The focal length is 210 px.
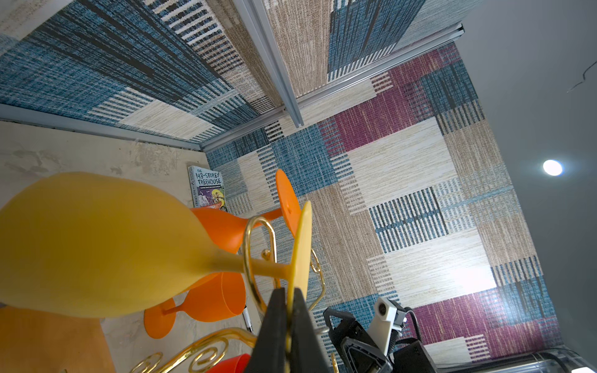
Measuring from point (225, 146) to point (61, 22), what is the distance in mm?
584

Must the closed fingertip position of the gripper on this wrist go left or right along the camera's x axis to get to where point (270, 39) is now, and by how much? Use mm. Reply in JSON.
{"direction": "left", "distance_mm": 25}

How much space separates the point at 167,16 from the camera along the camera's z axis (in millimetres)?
284

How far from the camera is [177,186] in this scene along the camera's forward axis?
57.4 cm

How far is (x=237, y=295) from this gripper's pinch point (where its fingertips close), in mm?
370

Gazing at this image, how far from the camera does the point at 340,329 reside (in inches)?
17.28

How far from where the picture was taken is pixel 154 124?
0.535 m

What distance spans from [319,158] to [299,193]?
0.142 meters

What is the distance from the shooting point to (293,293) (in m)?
0.082

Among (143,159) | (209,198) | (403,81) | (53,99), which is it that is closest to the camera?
(53,99)

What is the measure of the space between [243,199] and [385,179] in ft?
1.732

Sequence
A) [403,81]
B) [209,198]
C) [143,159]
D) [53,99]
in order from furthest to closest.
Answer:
[403,81], [209,198], [143,159], [53,99]

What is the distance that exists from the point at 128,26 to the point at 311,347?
1.269 feet

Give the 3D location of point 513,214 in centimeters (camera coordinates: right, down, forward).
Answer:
(70.9, 10.0, 65.8)

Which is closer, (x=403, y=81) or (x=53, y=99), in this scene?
(x=53, y=99)

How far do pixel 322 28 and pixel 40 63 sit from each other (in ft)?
1.474

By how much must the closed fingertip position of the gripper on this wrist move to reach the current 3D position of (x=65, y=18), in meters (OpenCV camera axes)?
(-0.254, -0.224, 0.141)

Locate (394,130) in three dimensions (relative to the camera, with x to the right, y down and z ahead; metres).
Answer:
(0.364, -0.164, 0.719)

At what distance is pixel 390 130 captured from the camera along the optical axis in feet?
2.365

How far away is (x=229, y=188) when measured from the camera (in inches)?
32.62

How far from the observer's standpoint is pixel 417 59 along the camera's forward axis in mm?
705

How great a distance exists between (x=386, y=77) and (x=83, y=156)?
83.8cm

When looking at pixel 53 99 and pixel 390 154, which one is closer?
pixel 53 99

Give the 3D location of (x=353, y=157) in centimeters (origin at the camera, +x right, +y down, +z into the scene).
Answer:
(22.9, -7.8, 74.6)

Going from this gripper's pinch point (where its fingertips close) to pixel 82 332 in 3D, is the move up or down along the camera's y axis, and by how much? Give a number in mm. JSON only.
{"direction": "down", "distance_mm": 140}

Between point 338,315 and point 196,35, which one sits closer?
point 196,35

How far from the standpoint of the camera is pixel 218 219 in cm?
21.5
